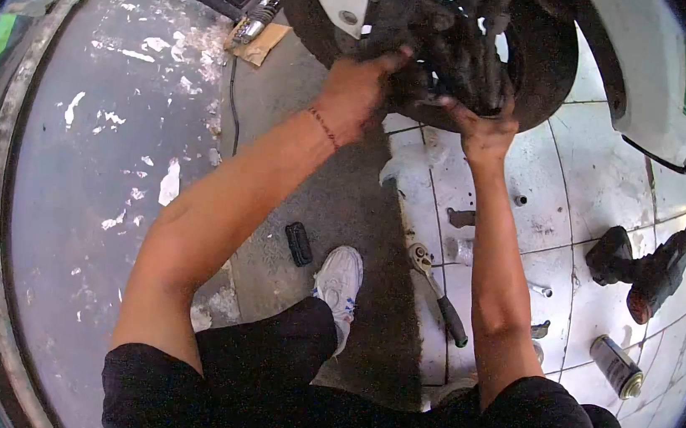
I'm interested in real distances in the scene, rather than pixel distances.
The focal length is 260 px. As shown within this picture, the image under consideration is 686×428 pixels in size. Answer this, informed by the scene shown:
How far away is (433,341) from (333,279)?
0.267 m

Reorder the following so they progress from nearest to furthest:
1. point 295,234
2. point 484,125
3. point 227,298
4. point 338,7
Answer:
point 338,7
point 484,125
point 295,234
point 227,298

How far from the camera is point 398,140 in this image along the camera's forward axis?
54.9cm

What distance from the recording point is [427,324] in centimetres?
50.5

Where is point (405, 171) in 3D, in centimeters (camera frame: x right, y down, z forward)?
(13.6, -9.1, 54.3)

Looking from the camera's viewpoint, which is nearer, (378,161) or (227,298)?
(378,161)

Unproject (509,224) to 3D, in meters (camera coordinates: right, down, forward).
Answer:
(0.223, 0.013, 0.293)

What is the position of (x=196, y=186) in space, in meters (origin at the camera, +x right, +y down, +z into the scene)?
(-0.134, -0.026, 0.208)

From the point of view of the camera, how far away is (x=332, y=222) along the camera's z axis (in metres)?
0.610

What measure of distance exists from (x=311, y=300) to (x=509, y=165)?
0.478 m

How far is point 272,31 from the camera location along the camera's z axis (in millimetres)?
724

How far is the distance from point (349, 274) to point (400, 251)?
0.400 feet

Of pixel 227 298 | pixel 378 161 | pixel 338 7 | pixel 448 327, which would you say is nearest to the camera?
pixel 338 7

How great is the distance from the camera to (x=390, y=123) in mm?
549

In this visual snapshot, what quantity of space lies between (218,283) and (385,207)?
54.9 centimetres

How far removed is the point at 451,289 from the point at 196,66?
1072 mm

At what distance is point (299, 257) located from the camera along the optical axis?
63.8 cm

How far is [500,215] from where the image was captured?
0.962 feet

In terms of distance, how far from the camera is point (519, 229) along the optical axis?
43.5cm

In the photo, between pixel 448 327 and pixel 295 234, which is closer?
pixel 448 327

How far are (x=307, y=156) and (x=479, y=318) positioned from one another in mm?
302

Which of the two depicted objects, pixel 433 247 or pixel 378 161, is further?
pixel 378 161

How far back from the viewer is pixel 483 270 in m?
0.306
